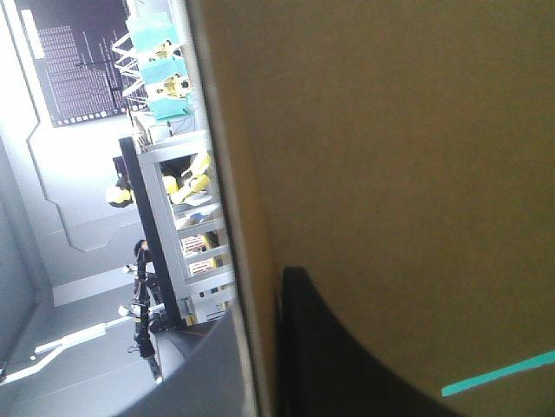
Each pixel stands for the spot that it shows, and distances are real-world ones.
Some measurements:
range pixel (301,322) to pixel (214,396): 2.8 cm.
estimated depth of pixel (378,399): 6.1 cm.
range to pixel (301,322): 8.7 cm.
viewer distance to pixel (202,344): 8.0 cm.
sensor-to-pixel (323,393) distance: 6.3 cm.
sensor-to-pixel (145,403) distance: 6.1 cm.
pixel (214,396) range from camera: 6.3 cm.
